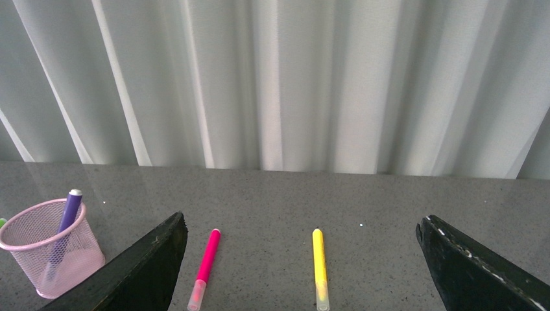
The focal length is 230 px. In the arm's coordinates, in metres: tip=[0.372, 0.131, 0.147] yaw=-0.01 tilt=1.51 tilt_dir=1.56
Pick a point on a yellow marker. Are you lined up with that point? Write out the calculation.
Yellow marker: pixel (320, 265)
Going straight down, the gripper lands: below the image
Offset right in the image ≈ 0.054 m
Offset up in the image ≈ 0.124 m
Image right, in the arm's axes = (cos(yaw), sin(yaw)) = (cos(-0.01), sin(-0.01)) = (1.000, -0.010)
Image up, in the arm's axes = (-sin(yaw), cos(yaw)) = (0.010, 1.000)
Move = offset right * image right + offset up * image up = 0.054 * (1.000, -0.010) + 0.124 * (0.010, 1.000) = (0.055, 0.123) m
Target = tip + move = (0.372, 0.131) + (0.055, 0.123) = (0.427, 0.254) m
Length of the move = sqrt(0.055^2 + 0.123^2) = 0.135 m
Lined up (within 0.02 m)? 0.135 >= 0.02, so no
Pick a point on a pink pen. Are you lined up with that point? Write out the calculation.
Pink pen: pixel (206, 266)
Going straight down, the gripper lands: below the image
Offset right in the image ≈ -0.113 m
Offset up in the image ≈ 0.124 m
Image right, in the arm's axes = (cos(yaw), sin(yaw)) = (cos(-0.01), sin(-0.01)) = (1.000, -0.010)
Image up, in the arm's axes = (-sin(yaw), cos(yaw)) = (0.010, 1.000)
Move = offset right * image right + offset up * image up = -0.113 * (1.000, -0.010) + 0.124 * (0.010, 1.000) = (-0.112, 0.125) m
Target = tip + move = (0.372, 0.131) + (-0.112, 0.125) = (0.260, 0.256) m
Length of the move = sqrt((-0.112)^2 + 0.125^2) = 0.168 m
Lined up (within 0.02 m)? 0.168 >= 0.02, so no
